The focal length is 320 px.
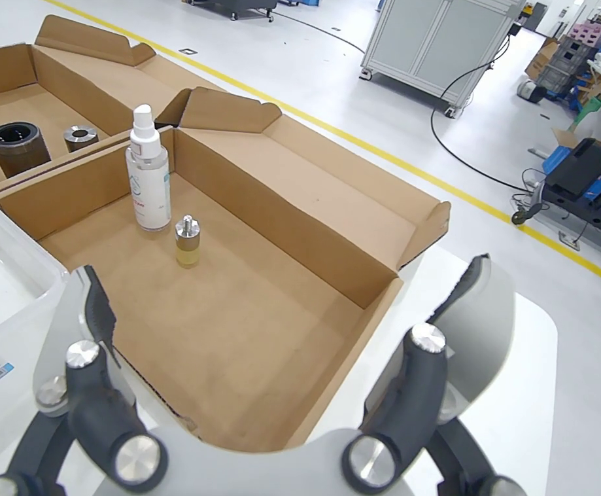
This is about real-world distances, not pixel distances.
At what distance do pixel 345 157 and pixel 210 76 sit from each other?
6.319ft

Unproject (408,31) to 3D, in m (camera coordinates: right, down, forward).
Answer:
(0.856, -1.718, 2.478)

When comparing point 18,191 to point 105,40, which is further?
point 105,40

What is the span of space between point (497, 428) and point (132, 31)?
122.77 inches

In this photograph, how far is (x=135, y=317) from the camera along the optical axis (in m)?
0.28

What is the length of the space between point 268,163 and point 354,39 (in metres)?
4.11

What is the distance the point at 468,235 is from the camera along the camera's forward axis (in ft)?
5.17

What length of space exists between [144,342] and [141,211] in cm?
14.3

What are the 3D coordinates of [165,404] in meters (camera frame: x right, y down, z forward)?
(-0.108, 0.125, 0.237)

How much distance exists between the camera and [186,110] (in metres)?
0.38

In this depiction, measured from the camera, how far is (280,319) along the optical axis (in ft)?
1.07

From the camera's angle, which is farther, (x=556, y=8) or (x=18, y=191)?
(x=556, y=8)

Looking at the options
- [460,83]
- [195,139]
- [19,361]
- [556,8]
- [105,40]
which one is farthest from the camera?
[556,8]

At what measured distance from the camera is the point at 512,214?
183.0 cm

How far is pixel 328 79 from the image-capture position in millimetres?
2567

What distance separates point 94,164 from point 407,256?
352 mm

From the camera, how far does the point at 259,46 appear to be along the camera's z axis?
2.71 m

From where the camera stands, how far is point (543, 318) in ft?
1.41

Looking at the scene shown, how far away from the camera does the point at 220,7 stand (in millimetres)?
3214

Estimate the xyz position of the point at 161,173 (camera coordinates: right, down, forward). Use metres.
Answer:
(-0.141, -0.075, 0.302)

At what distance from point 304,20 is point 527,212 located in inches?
142.18

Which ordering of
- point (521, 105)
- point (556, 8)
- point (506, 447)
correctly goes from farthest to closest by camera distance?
point (556, 8)
point (521, 105)
point (506, 447)
